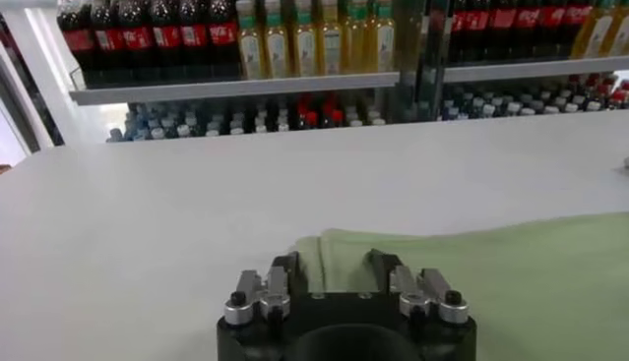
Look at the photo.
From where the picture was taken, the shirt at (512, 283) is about 208 millimetres away.
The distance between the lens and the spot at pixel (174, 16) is 803 millimetres.
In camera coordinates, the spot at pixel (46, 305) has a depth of 206 millimetres.
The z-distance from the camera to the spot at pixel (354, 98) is 1140 millimetres.
